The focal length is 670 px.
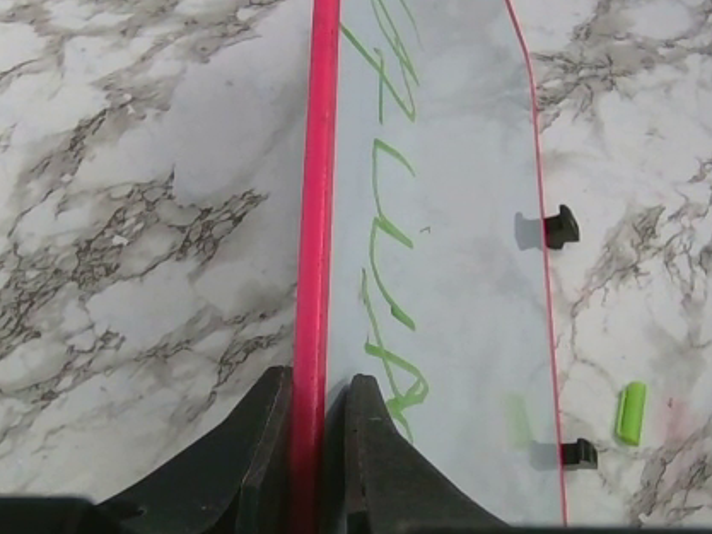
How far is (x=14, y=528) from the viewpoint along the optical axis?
0.032m

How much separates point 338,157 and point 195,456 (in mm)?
89

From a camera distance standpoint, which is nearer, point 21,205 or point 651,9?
point 21,205

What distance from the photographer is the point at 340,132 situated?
0.166 metres

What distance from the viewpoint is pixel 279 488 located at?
108mm

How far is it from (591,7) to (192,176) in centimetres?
38.3

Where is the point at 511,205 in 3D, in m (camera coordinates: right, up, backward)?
(0.084, 0.033, -0.366)

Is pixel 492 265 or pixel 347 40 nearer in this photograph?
pixel 347 40

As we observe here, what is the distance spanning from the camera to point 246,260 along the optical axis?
1.283ft

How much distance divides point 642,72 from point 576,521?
1.228 feet

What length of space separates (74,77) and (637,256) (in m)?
0.397

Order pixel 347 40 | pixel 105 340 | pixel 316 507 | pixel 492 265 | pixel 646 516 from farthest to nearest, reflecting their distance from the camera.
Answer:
pixel 646 516 > pixel 105 340 > pixel 492 265 > pixel 347 40 > pixel 316 507

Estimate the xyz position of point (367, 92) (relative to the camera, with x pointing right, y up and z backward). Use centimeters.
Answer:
(0.3, 4.8, -18.8)

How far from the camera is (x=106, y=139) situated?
15.45 inches

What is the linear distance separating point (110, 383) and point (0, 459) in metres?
0.062

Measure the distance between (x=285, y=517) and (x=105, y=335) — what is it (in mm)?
265

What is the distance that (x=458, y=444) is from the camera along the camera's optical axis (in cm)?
21.5

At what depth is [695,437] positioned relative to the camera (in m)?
0.446

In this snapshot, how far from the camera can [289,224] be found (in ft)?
1.342

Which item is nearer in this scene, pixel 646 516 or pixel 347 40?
pixel 347 40

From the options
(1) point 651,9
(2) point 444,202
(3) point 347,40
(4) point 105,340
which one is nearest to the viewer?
(3) point 347,40

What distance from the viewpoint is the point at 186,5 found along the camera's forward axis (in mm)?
447

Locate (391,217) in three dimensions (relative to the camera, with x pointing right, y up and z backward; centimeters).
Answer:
(1.0, 1.4, -19.1)
